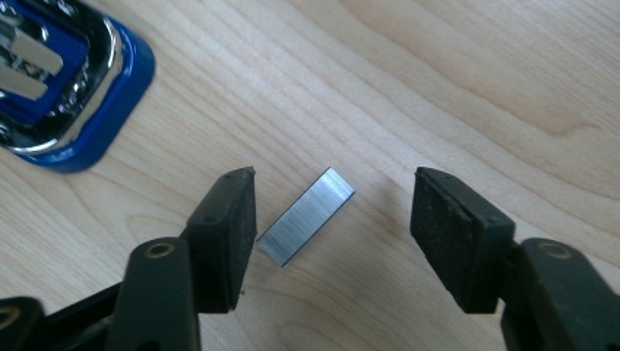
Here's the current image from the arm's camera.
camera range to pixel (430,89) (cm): 12.1
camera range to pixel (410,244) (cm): 11.6
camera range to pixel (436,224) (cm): 8.1
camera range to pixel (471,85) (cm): 12.2
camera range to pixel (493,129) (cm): 12.0
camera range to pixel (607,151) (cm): 12.1
